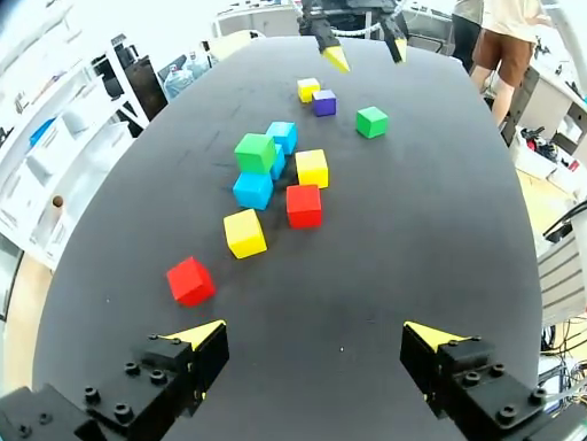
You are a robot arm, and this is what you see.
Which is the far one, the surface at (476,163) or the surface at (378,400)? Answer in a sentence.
It would be the surface at (476,163).
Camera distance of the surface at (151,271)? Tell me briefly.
Somewhere near 0.233 m.
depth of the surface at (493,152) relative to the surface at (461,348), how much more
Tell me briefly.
Around 0.215 m deeper.
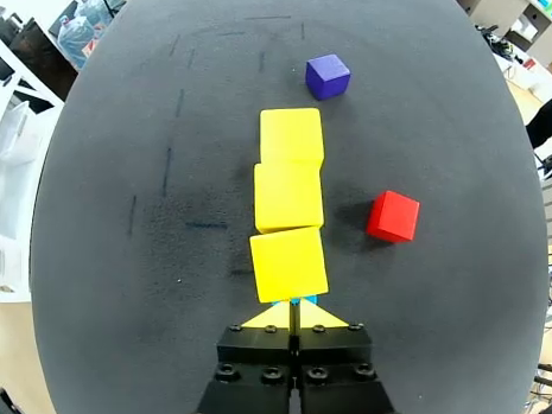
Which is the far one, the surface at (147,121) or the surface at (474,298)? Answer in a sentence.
It would be the surface at (147,121).
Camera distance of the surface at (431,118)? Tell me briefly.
Somewhere near 0.219 m.
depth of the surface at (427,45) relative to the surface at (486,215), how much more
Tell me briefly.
Around 0.053 m deeper.
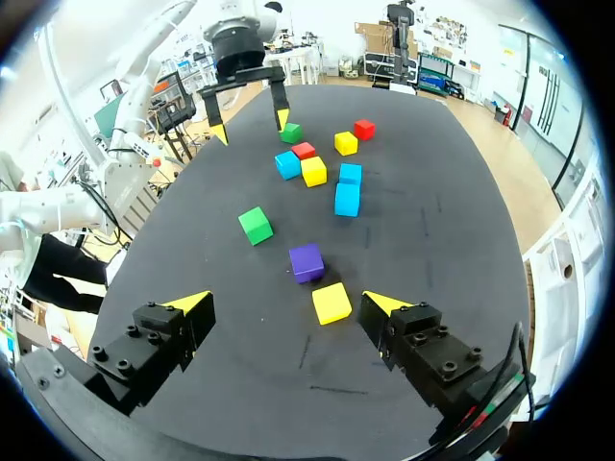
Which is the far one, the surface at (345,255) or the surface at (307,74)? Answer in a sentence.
It would be the surface at (307,74).
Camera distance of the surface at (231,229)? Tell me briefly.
Somewhere near 0.274 m.
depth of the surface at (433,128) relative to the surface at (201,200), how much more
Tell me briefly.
Around 0.061 m deeper.
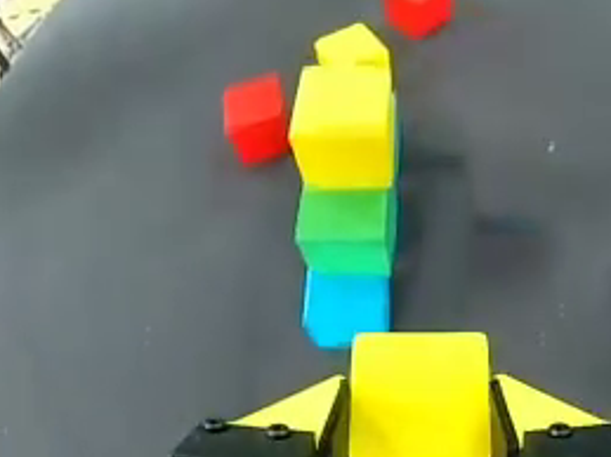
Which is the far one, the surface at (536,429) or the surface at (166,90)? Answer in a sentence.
It would be the surface at (166,90).
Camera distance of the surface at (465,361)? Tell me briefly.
Somewhere near 0.101 m.
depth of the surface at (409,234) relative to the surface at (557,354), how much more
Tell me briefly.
Around 0.045 m deeper.
